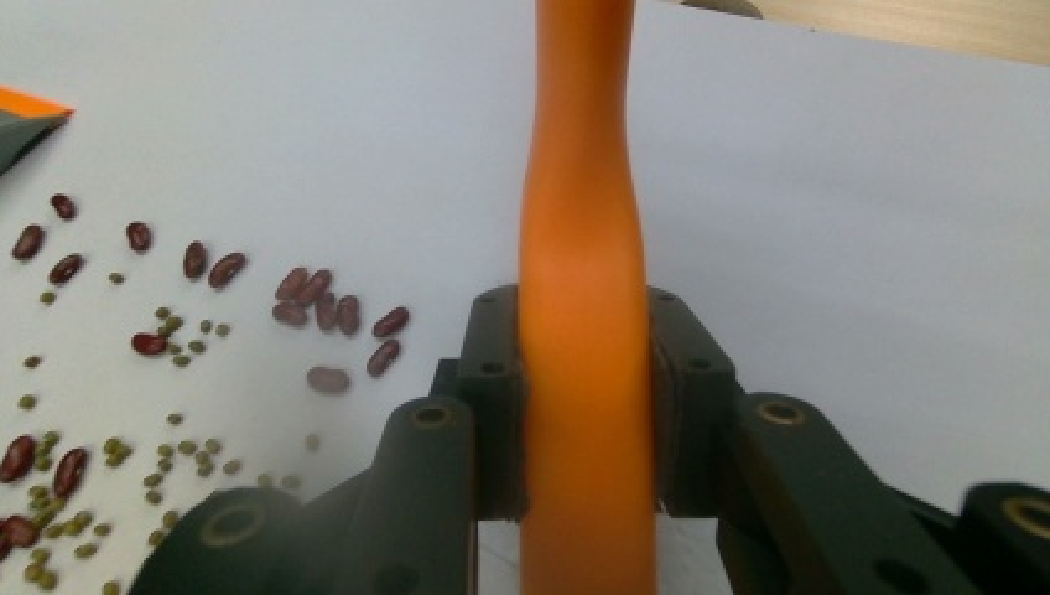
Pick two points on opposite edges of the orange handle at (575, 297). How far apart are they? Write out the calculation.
Physical size ≈ 2.0 cm
Endpoints: (520, 298), (644, 296)
Size in the image = √((644 − 520)² + (298 − 296)²) = 124 px
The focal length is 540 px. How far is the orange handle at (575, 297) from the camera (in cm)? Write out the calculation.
Depth = focal length × physical size / size in the image = 540 × 2.0 / 124 = 8.7 cm
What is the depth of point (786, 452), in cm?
6.1
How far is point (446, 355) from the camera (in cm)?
19.2
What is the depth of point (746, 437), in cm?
6.6
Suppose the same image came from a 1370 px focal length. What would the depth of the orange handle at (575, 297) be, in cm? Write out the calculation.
Depth = focal length × physical size / size in the image = 1370 × 2.0 / 124 = 22.1 cm
